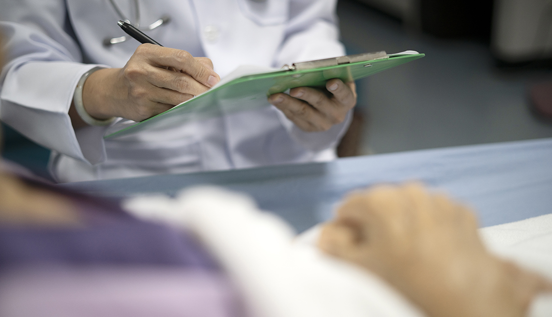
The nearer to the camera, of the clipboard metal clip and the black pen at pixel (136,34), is the clipboard metal clip.
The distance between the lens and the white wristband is 55.1 centimetres.
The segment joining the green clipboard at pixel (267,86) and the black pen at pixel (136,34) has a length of 15.4 centimetres.
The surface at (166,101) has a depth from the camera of 50.0 centimetres.
